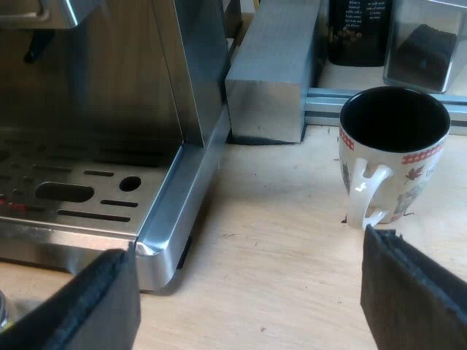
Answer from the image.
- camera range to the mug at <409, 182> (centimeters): 34
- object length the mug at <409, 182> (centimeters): 11
